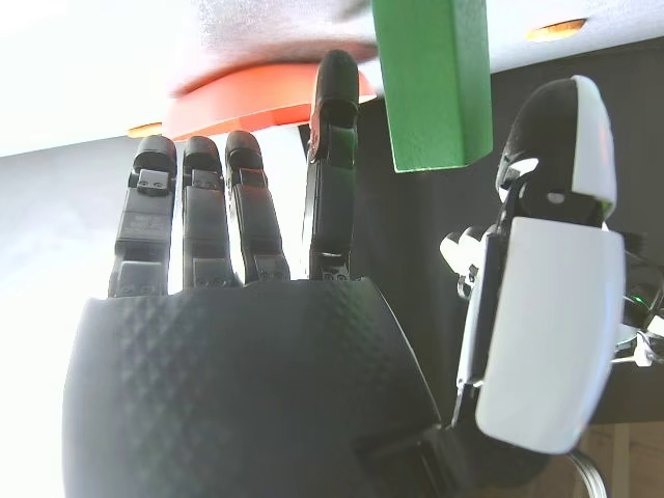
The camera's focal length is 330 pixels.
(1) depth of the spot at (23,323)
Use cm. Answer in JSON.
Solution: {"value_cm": 32.3}
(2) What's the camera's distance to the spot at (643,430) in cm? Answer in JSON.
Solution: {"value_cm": 155.8}
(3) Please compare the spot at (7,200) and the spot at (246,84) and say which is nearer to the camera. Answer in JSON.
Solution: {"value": "spot at (246,84)"}
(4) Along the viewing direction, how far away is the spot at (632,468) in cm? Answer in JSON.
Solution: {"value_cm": 152.3}
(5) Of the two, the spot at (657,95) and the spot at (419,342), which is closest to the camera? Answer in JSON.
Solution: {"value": "spot at (657,95)"}
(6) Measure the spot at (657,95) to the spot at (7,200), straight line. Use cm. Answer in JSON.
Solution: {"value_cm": 87.0}
